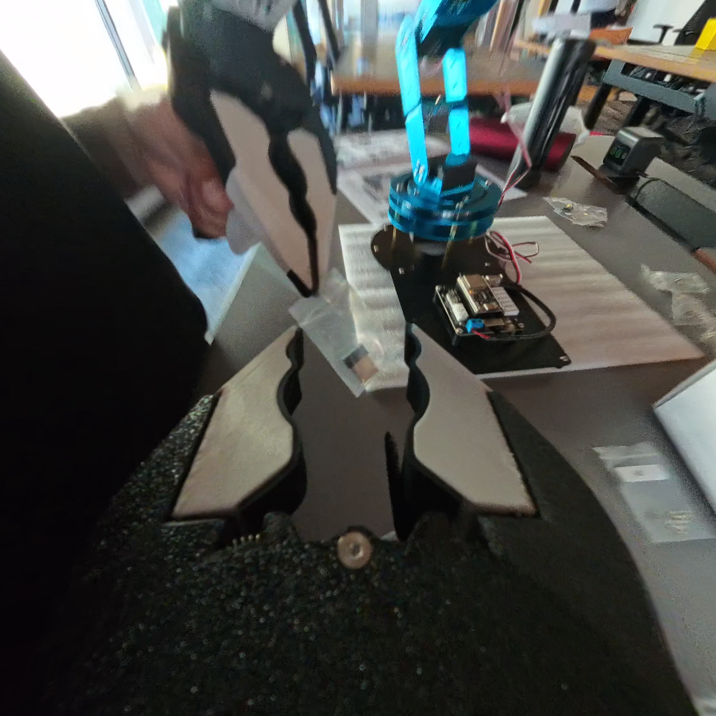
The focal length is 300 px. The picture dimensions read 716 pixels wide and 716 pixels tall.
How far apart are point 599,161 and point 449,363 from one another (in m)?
0.806

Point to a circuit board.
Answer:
(480, 306)

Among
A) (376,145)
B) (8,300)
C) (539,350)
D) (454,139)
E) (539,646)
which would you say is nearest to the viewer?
(539,646)

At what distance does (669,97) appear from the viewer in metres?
1.296

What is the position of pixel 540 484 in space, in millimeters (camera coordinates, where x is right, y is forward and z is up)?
(40, 66, -28)

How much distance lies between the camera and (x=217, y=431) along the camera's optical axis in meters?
0.079

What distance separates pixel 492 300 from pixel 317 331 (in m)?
0.189

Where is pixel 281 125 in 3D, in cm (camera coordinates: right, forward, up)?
(-4.5, 17.5, 13.6)

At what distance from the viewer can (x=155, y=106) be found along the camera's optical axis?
7.32 inches

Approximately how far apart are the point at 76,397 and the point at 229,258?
5.757ft

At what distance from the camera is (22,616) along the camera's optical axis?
136 millimetres

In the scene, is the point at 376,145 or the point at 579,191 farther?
the point at 376,145

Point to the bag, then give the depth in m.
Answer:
(341, 341), 0.148 m

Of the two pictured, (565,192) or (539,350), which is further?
(565,192)

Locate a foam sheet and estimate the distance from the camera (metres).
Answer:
(600,310), 0.316 metres

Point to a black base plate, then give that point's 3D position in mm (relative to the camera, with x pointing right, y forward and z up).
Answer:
(542, 352), at (164, 266, 5)

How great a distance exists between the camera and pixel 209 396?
0.297 ft

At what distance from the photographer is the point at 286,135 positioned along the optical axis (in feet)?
0.544

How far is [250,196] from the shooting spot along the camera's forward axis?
140 millimetres

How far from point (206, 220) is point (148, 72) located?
3349 mm

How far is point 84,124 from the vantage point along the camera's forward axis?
216 millimetres
